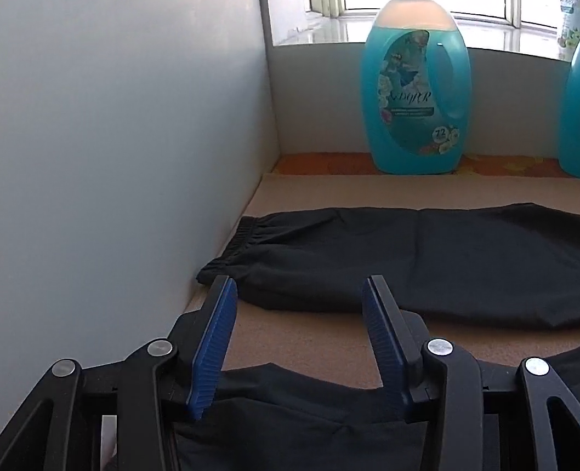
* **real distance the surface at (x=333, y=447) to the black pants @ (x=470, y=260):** 22.7 cm.
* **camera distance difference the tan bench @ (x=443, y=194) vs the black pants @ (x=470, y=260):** 9.9 cm.
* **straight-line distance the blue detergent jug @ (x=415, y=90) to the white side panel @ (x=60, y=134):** 41.1 cm.
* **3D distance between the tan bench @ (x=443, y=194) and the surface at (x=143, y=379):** 42.1 cm.
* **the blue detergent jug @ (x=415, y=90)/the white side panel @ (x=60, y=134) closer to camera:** The white side panel.
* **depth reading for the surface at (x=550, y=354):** 20.5 cm.
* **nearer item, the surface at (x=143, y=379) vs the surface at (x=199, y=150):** The surface at (x=143, y=379).
